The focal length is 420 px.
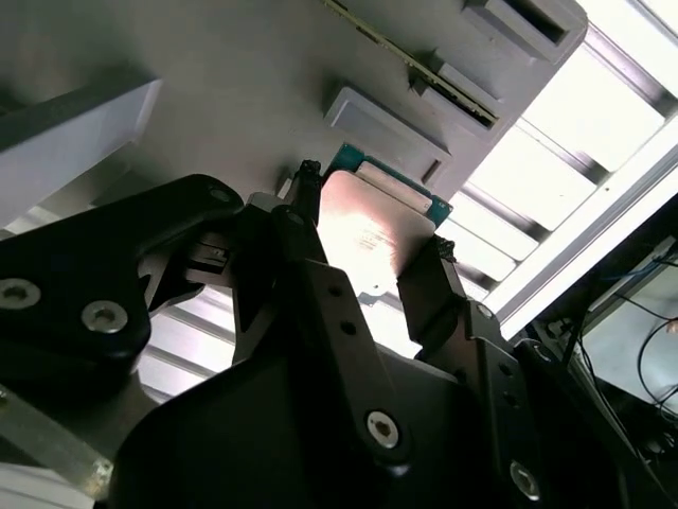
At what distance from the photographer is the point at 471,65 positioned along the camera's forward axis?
0.17 metres

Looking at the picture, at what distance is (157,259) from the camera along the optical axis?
8.9 centimetres

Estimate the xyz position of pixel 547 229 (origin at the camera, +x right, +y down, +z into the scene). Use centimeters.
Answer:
(11.4, -1.2, 22.6)

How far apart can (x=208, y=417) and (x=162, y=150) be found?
16.7 centimetres

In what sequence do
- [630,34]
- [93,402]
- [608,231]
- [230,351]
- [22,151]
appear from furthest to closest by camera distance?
[230,351] > [608,231] > [630,34] > [22,151] > [93,402]

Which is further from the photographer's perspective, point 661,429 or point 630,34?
point 661,429

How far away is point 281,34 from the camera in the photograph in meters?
0.17

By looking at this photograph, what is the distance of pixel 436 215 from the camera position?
0.14 metres

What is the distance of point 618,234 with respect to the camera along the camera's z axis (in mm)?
224

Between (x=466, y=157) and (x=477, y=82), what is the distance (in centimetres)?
3.3

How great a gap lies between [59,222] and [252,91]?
4.90 inches

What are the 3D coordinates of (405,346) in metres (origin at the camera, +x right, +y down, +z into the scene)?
(0.044, 0.061, 0.272)

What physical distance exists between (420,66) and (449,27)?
0.104 feet

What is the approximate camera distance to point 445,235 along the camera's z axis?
22.9 cm

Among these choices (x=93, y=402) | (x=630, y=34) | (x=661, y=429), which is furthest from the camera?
(x=661, y=429)

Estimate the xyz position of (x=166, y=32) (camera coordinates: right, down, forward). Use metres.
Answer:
(-0.070, -0.090, 0.171)

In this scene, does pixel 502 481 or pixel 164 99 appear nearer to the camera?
pixel 502 481

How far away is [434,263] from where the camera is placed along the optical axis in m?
0.14

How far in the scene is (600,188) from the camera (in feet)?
0.69

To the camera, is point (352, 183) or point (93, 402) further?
point (352, 183)

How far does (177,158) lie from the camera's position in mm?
199

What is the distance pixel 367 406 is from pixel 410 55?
151 mm

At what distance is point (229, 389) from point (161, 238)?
37 millimetres
